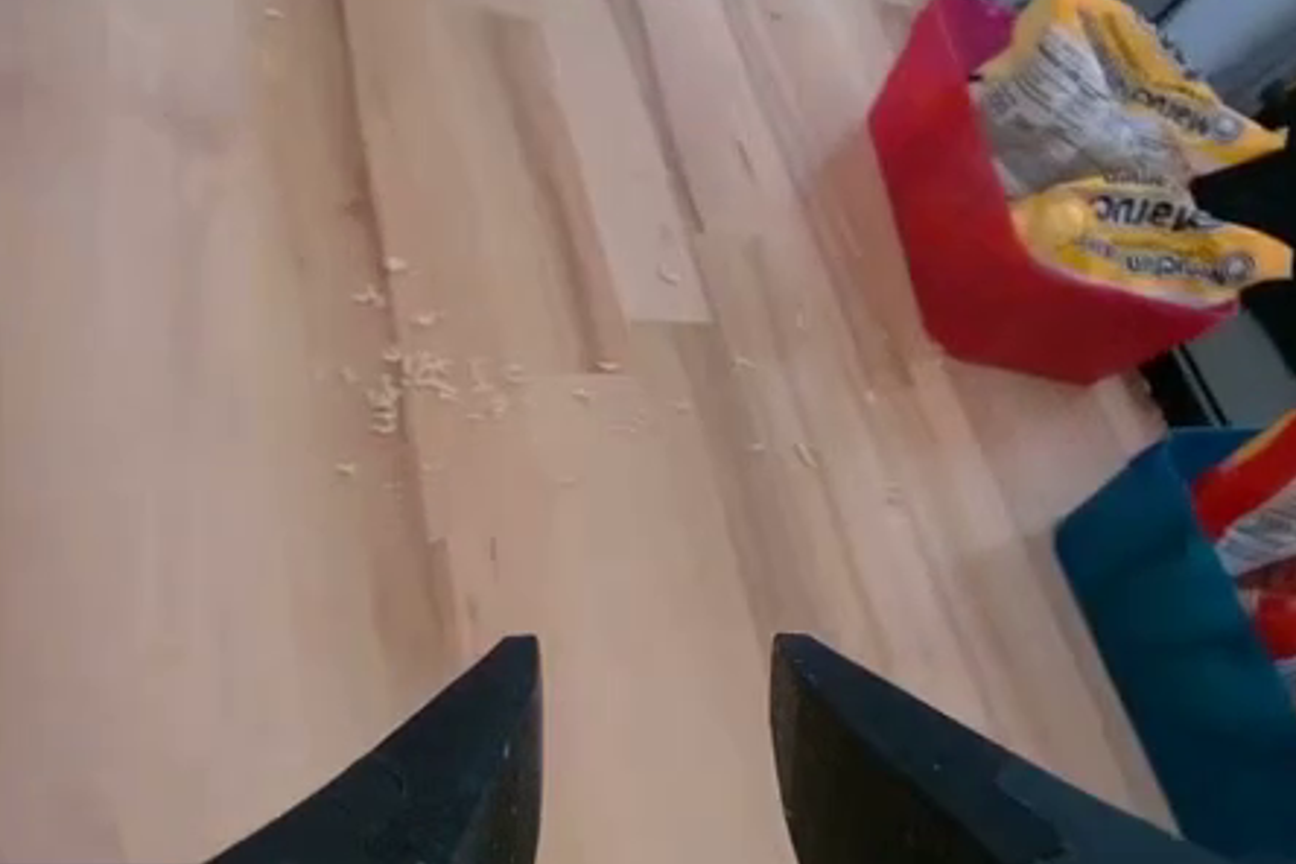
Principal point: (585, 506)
Give me the signed offset of the yellow packet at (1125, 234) from the camera along each of the axes x right, y down, z forward, in centimetres.
(23.1, -11.5, 39.5)
